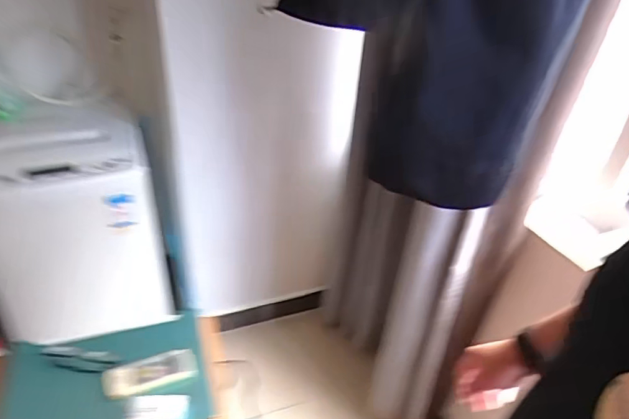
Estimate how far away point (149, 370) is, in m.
0.822
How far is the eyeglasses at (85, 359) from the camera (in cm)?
85.6
